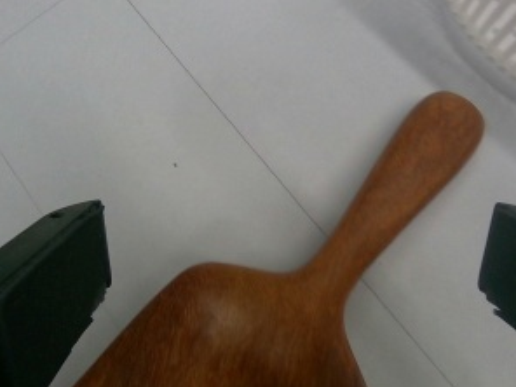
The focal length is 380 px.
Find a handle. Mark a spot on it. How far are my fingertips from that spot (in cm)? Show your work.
Where the fingertips would meet: pixel (287, 216), depth ≈ 11.2 cm
Handle: pixel (436, 138), depth ≈ 14.4 cm
Forward = object depth − fingertip depth = 14.4 − 11.2 = 3.2 cm
Right of the fingertips ≈ 5.9 cm
Down from the fingertips ≈ -2.8 cm
Total distance = √(forward² + right² + down²) = √(3.2² + 5.9² + (-2.8)²) = 7.3 cm
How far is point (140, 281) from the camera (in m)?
0.162
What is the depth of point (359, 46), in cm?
17.6
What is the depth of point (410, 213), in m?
0.140
